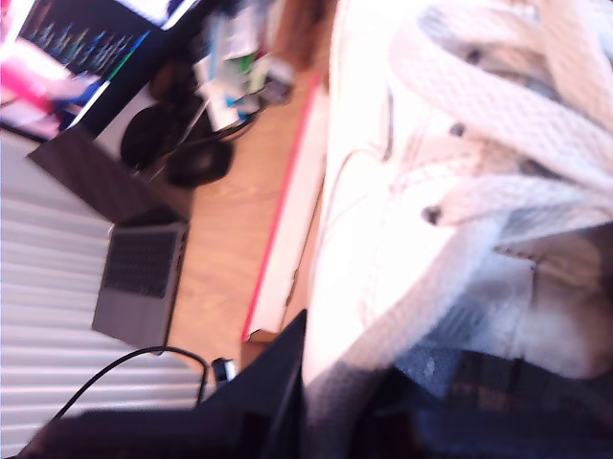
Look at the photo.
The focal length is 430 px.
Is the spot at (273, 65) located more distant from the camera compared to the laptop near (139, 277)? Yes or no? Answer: No
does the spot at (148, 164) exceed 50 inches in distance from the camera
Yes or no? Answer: No
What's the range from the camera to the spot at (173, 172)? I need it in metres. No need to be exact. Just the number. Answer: 0.75
